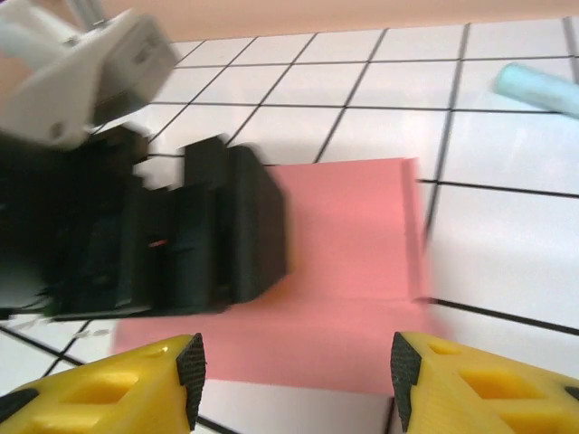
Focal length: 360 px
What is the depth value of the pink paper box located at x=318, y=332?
About 19.2 cm
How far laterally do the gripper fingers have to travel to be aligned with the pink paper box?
1.4 cm right
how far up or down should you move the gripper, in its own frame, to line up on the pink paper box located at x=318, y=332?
6.7 cm down
